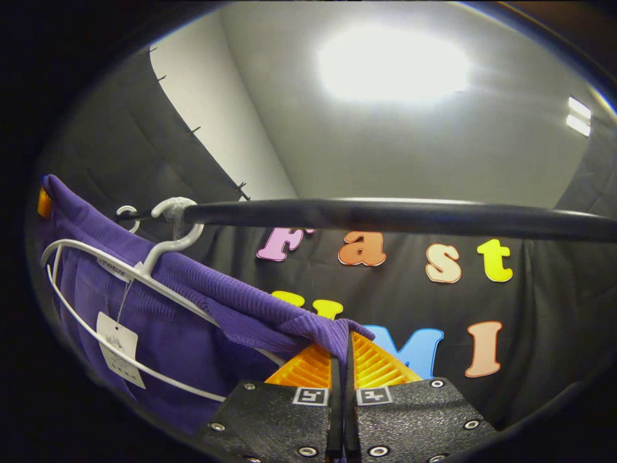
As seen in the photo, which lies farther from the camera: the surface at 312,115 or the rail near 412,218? the surface at 312,115
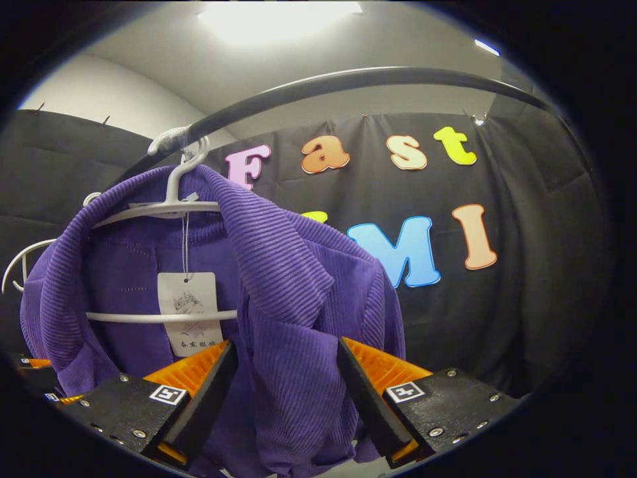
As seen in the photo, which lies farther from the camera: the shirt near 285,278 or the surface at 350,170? the surface at 350,170
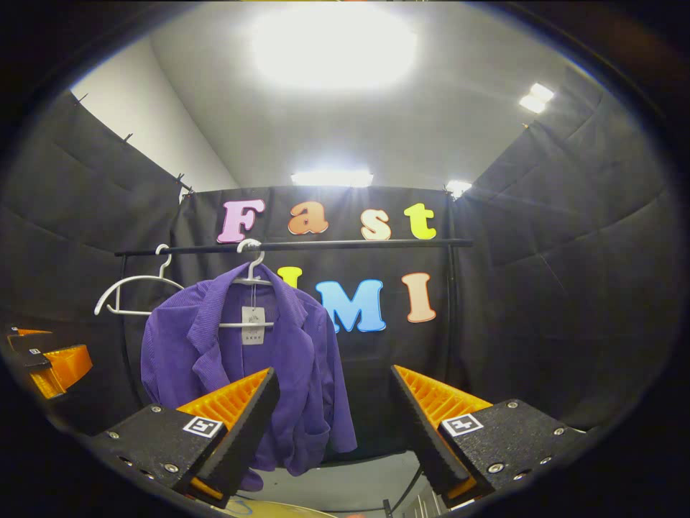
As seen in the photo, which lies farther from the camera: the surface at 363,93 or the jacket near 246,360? the surface at 363,93
